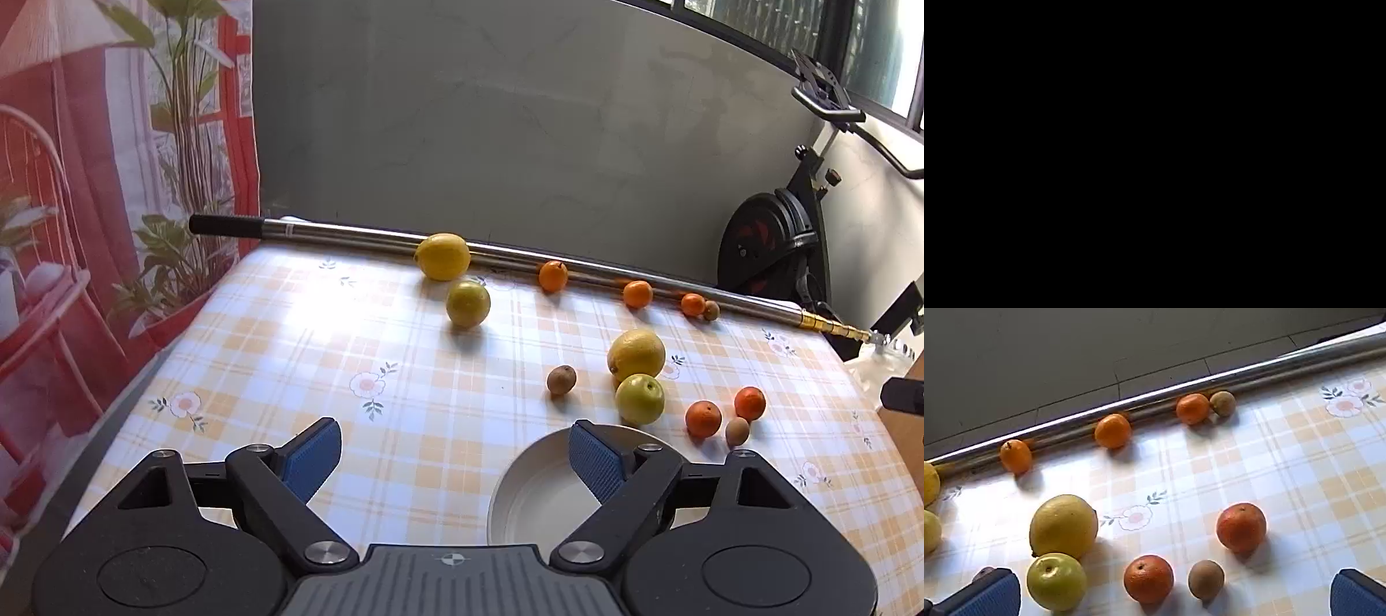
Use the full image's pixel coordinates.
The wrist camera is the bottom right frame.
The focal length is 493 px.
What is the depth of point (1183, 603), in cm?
34.8
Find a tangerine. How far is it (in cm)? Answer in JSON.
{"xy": [1148, 578], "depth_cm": 34.3}
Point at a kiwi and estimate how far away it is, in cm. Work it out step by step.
Pixel: (1206, 579)
Opposite edges: (1193, 595), (1218, 564)
Size in the image = √((1218 - 1193)² + (595 - 564)²) = 40 px
True size ≈ 2.9 cm
Distance = focal length × true size / size in the image = 493 × 2.9 / 40 = 35.7 cm
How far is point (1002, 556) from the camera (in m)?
0.432
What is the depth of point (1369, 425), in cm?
44.0
